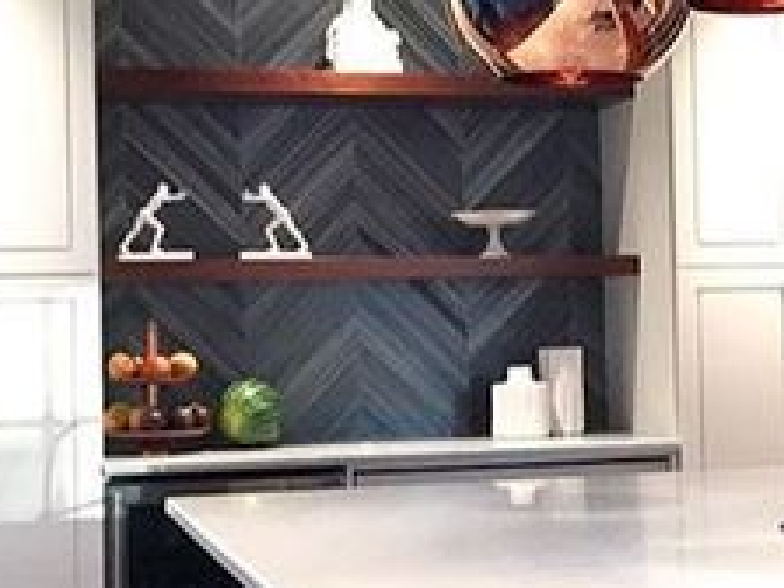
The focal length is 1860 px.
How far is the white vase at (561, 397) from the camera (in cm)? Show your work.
Edges: (561, 345), (565, 438)
Actual span ≈ 27.6 cm
Span in the image = √((565 − 561)² + (438 − 345)²) = 93 px
Distance from the camera = focal length × actual span / span in the image = 1860 × 27.6 / 93 = 552.0 cm
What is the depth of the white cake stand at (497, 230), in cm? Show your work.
Edges: (450, 217), (533, 217)
Actual span ≈ 24.7 cm
Span in the image = 533 − 450 = 83 px
Distance from the camera = focal length × actual span / span in the image = 1860 × 24.7 / 83 = 553.5 cm
